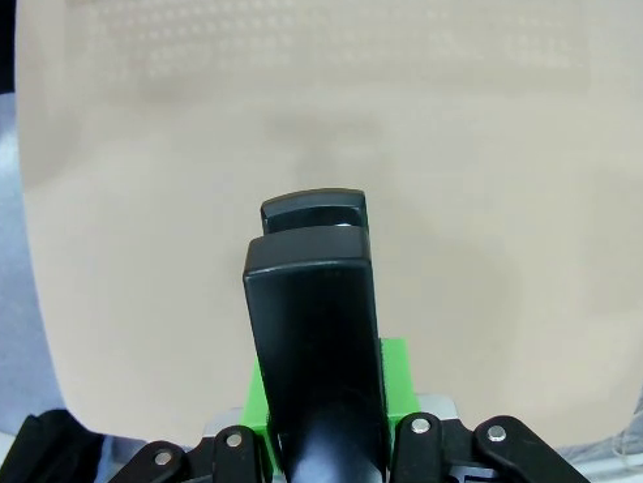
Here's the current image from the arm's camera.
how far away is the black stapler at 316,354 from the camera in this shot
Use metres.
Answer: 0.104 metres
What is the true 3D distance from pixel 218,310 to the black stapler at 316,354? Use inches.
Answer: 11.9 inches
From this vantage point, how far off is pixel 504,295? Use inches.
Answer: 14.5 inches
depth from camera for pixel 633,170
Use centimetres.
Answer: 33.4 centimetres
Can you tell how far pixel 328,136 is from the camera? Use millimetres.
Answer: 351 millimetres
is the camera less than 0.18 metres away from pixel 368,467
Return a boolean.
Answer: true
